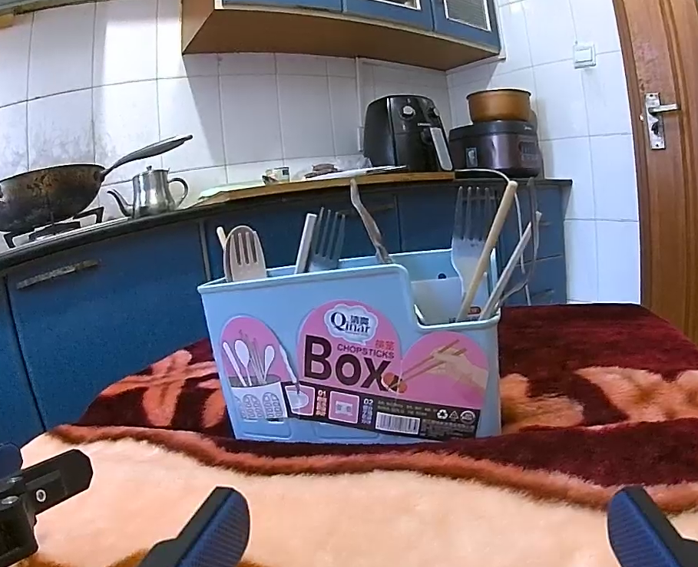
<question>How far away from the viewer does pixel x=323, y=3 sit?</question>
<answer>~1.163 m</answer>
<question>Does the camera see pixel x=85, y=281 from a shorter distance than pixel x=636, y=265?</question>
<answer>Yes</answer>
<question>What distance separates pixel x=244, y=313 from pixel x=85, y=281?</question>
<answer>~0.585 m</answer>
